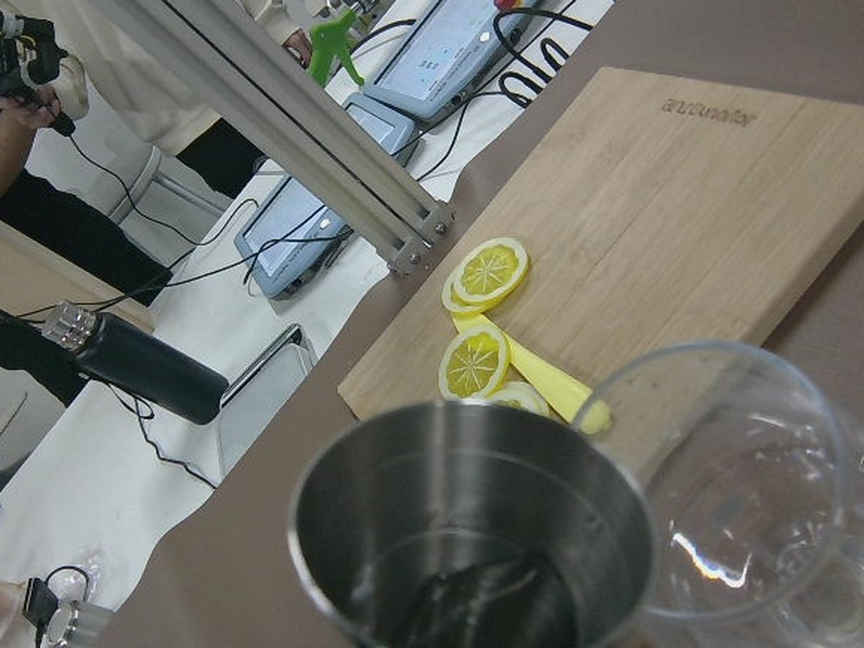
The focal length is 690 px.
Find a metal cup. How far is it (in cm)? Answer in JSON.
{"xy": [436, 550], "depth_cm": 21.5}
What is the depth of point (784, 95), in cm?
40.8
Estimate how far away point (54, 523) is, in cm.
103.6
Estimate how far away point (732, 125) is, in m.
0.422
